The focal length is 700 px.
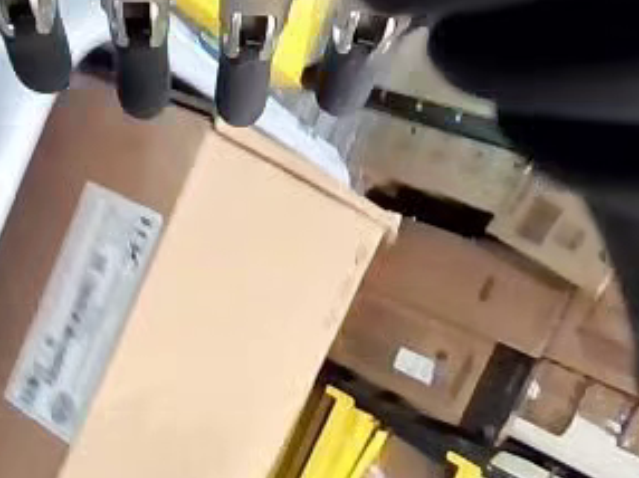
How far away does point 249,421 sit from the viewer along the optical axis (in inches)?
18.60

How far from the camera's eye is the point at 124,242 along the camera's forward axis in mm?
302

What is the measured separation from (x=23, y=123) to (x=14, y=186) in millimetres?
28

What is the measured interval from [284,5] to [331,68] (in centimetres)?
2.2

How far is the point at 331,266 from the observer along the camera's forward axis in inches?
19.36

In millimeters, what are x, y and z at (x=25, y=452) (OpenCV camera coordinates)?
(-135, 99, 302)

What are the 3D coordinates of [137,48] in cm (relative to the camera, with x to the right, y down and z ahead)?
(-3.5, -3.7, 13.3)

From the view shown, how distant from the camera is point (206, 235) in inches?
13.04

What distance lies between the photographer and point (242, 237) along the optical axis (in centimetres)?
36.4

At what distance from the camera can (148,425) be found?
0.35 meters

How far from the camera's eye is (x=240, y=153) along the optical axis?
1.096 ft

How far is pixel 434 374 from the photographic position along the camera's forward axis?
197.8 centimetres

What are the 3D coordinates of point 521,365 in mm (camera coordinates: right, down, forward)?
(507, 328, 1907)

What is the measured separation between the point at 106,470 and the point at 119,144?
0.16 metres

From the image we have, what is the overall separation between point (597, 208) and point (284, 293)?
351 millimetres

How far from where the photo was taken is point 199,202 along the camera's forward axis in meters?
0.31

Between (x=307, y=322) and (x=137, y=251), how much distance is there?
214mm
